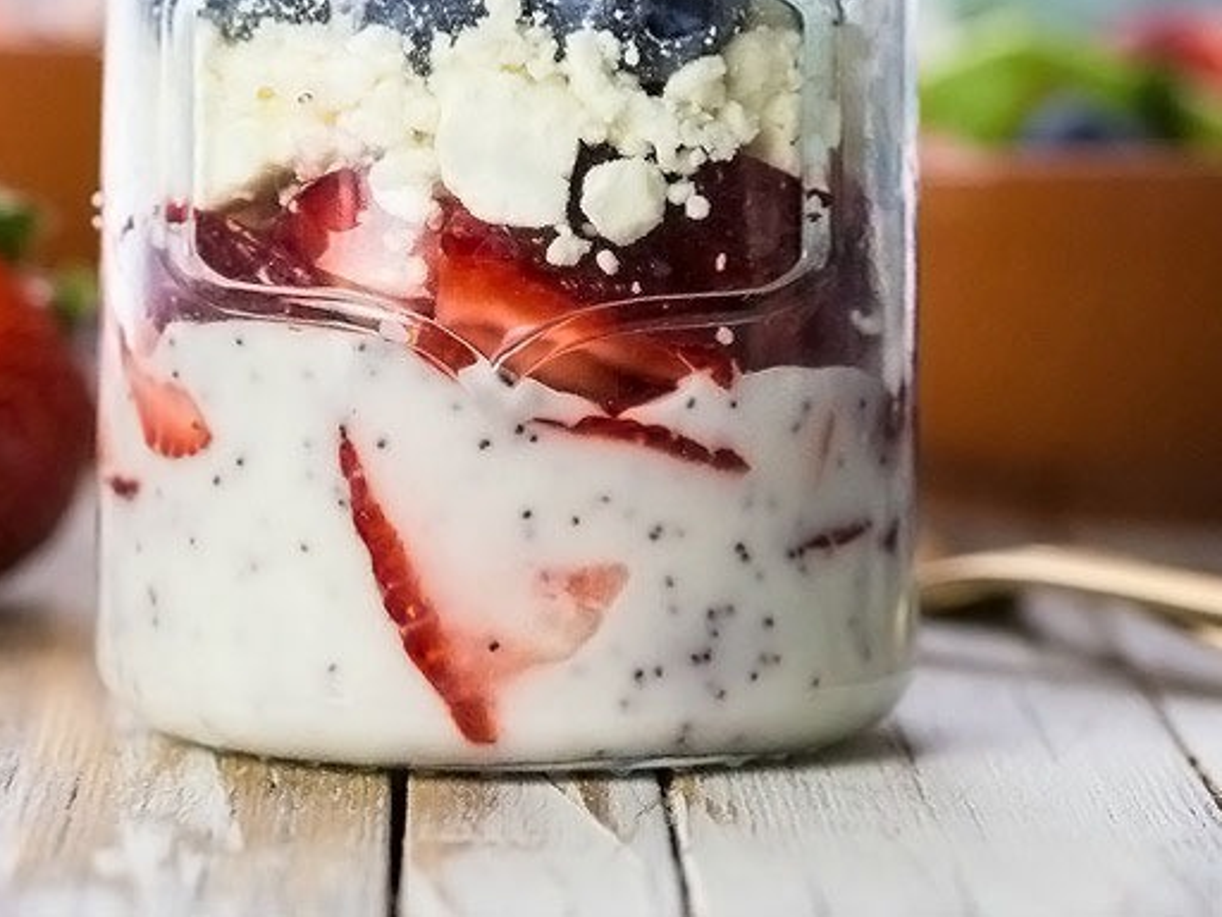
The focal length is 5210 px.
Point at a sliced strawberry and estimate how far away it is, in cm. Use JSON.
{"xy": [414, 607], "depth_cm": 47.3}
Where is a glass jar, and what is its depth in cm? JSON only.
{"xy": [507, 39], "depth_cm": 46.7}
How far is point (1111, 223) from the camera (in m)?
0.597
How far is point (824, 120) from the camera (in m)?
0.482
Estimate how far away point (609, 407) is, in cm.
47.1
